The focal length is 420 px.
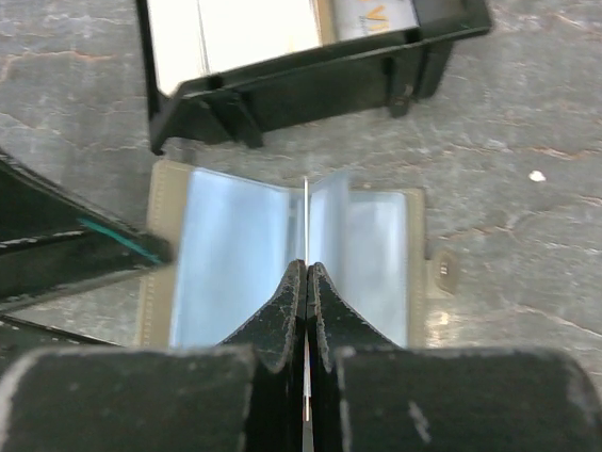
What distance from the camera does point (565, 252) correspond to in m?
0.228

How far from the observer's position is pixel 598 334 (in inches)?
8.64

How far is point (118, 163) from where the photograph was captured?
0.903ft

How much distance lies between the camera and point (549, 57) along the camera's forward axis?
0.247 metres

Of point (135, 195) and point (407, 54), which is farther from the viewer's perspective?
point (135, 195)

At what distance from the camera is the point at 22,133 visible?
28.9cm

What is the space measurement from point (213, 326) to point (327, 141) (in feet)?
0.420

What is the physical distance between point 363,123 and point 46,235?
0.588 feet

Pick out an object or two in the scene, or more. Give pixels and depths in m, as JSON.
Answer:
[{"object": "open card holder", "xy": [230, 248], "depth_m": 0.222}]

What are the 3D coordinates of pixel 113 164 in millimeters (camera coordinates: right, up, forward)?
(-123, 40, 276)

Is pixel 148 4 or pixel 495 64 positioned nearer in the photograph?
pixel 148 4

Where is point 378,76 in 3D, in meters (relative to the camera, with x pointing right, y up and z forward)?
(0.039, 0.075, 0.207)

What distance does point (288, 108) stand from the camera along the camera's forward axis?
23.0 cm

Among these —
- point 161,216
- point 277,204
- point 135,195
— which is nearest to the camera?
point 161,216

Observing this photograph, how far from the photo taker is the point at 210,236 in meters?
0.216

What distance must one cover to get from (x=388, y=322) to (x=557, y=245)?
4.12 inches

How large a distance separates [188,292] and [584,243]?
218 millimetres

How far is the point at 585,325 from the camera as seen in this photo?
0.221m
